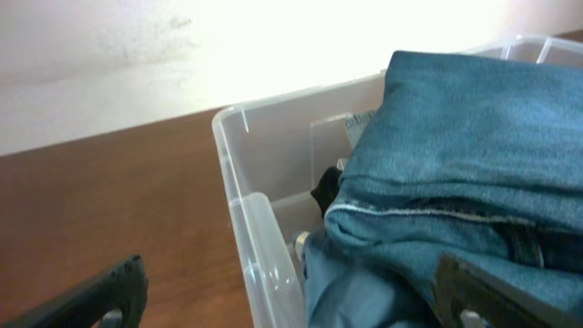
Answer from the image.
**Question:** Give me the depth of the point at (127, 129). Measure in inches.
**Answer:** 23.5

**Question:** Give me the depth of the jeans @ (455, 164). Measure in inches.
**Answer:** 7.1

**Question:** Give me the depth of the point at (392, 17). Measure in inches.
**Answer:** 23.4

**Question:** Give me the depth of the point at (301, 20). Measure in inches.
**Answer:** 22.0

